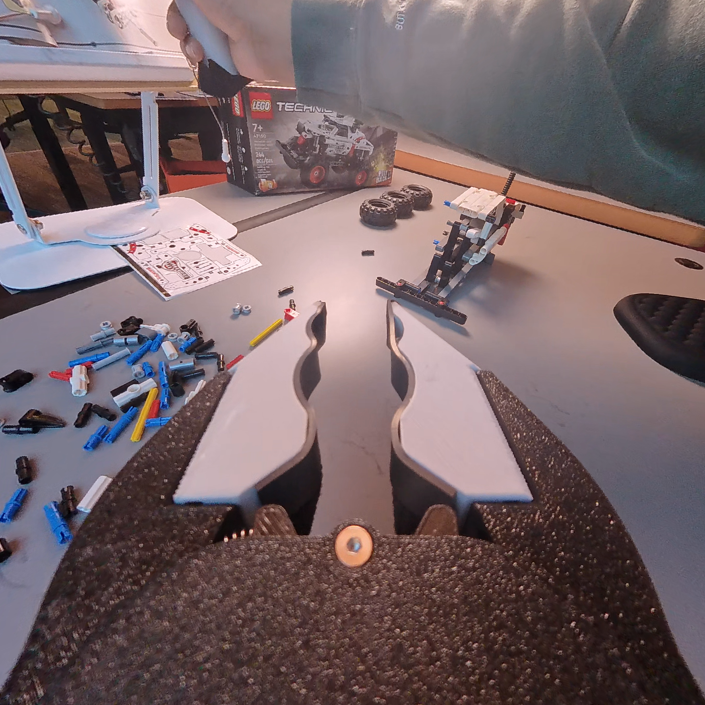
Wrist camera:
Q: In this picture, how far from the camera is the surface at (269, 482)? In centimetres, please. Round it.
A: 7
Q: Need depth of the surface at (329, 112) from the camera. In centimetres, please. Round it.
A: 49
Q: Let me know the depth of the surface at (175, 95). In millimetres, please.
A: 1428
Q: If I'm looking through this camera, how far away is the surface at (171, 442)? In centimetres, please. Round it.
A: 8
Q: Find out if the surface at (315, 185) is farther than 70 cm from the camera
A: no
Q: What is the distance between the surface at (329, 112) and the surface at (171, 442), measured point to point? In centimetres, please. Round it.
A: 57
